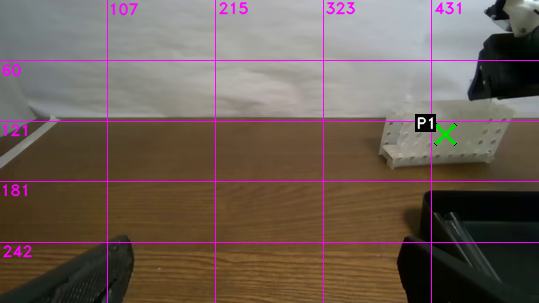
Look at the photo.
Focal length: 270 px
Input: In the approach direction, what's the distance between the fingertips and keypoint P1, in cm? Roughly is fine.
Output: 34
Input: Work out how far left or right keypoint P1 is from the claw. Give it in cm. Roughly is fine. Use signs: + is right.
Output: +26
